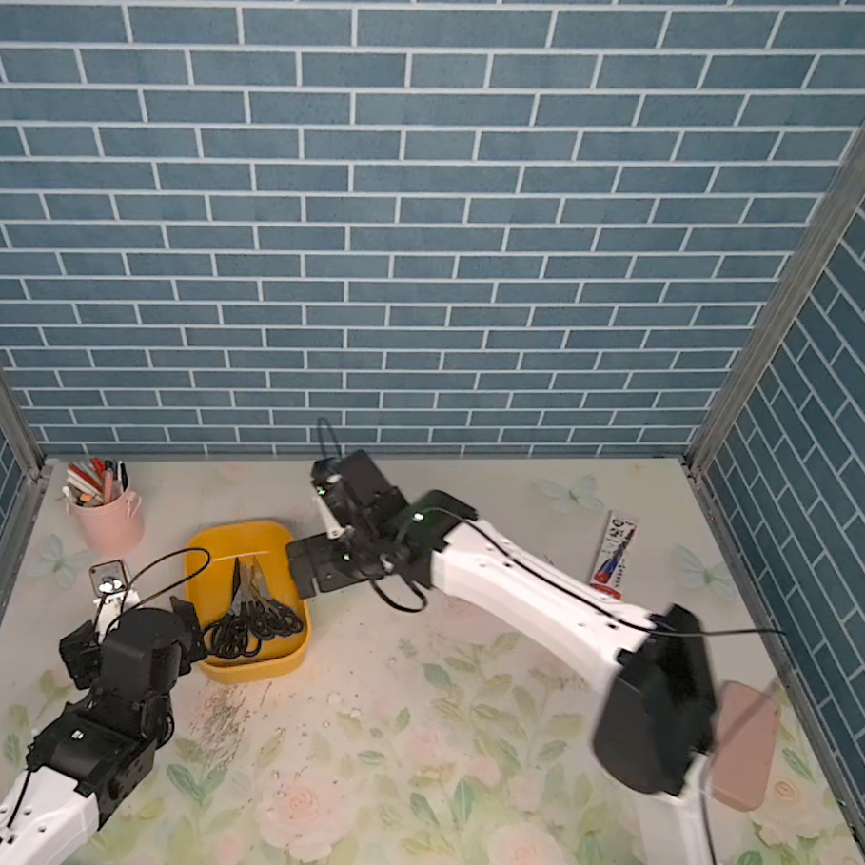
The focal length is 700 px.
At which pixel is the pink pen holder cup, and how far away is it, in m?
(115, 527), 1.071 m
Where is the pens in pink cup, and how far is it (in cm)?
(96, 481), 106.2 cm
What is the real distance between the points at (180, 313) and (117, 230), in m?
0.14
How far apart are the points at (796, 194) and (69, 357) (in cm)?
105.8
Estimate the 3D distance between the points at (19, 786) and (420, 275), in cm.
80.6
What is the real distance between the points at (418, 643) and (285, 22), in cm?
77.7
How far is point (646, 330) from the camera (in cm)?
107.9
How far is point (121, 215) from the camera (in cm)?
93.3
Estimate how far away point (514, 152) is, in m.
0.87
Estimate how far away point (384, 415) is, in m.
1.20
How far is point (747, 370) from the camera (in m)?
1.11
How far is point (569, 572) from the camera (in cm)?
108.1
